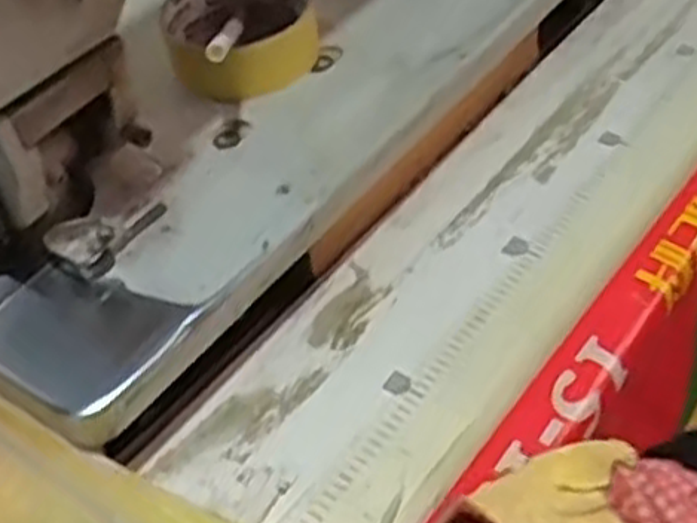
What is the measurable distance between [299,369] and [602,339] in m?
0.135

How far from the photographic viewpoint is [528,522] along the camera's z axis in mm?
239

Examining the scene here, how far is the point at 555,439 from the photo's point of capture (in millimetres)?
400

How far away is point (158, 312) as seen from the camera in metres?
0.406

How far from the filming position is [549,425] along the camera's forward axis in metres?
0.403

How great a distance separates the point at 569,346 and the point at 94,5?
24.3 cm

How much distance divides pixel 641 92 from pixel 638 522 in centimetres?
38.7

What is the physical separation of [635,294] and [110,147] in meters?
0.252

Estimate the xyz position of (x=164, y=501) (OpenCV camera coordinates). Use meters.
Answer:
(-0.069, 0.090, 0.374)

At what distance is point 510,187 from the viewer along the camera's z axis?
1.706ft

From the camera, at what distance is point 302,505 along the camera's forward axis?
15.44 inches

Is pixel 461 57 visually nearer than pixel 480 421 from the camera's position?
No

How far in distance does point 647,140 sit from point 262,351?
0.257m

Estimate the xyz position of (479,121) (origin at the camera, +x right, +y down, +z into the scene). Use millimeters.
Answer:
(77, -82, 573)

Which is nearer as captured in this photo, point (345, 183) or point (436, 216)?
point (345, 183)

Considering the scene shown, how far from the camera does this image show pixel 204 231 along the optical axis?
1.433 feet

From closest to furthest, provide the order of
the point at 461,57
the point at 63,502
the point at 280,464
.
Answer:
the point at 63,502 < the point at 280,464 < the point at 461,57

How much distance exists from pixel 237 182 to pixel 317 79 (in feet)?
0.270

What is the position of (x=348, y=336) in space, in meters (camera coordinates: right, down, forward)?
(0.000, 0.034, 0.452)

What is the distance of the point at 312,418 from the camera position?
42.0 centimetres

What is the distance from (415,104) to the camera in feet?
1.587

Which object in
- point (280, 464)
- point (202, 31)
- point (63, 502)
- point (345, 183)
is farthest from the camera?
point (202, 31)

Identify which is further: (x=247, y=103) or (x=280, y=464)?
(x=247, y=103)
